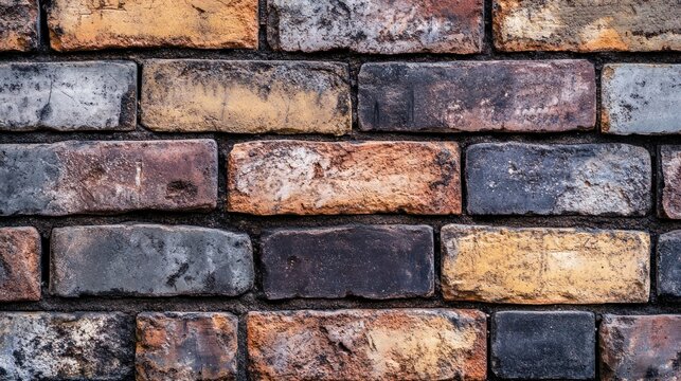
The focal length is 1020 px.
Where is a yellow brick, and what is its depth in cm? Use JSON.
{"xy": [545, 265], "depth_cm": 94.1}
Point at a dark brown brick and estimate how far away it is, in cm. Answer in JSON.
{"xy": [479, 95], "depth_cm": 94.1}
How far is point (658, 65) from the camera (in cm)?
94.3
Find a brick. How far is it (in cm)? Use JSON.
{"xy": [344, 177], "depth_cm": 93.7}
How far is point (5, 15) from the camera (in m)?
0.942
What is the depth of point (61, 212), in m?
0.935
